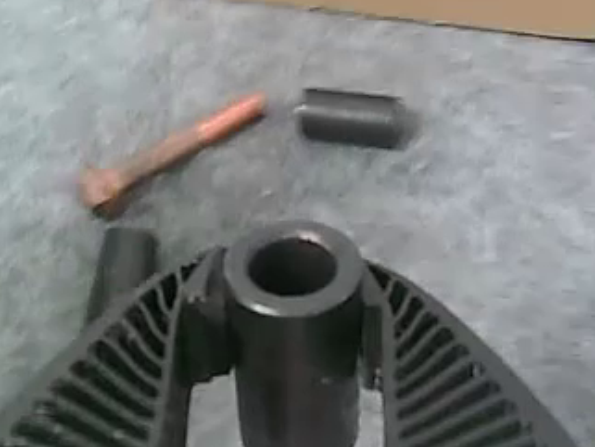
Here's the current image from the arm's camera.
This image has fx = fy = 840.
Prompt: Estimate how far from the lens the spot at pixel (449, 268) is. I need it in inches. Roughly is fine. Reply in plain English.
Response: The spot at pixel (449, 268) has a depth from the camera of 11 in.

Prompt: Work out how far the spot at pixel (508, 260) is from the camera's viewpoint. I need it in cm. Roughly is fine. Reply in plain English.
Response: Relative to the camera, the spot at pixel (508, 260) sits at a depth of 27 cm.

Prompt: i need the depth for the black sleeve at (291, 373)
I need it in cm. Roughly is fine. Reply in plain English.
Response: The black sleeve at (291, 373) sits 12 cm from the camera.

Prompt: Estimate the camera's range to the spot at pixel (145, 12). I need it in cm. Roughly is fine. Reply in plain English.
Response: The depth of the spot at pixel (145, 12) is 33 cm.

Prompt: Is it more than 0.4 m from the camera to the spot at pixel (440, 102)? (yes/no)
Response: no

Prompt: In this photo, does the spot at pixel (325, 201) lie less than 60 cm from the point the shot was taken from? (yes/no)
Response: yes

